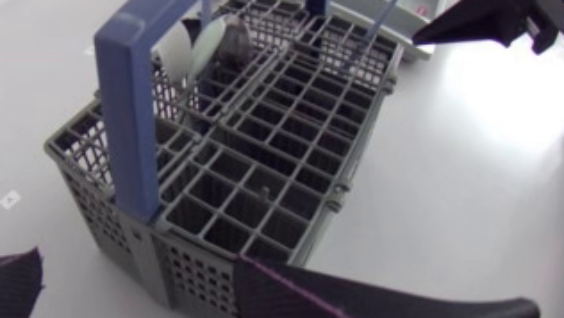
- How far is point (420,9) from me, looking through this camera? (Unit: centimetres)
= 59.7
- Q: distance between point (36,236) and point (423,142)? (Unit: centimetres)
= 37.5
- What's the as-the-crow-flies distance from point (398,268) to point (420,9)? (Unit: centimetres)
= 44.9
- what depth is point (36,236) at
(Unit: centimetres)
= 27.7
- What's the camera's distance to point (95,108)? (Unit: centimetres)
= 21.7
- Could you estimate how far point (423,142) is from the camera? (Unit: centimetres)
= 40.4
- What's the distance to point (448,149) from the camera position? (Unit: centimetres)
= 40.2
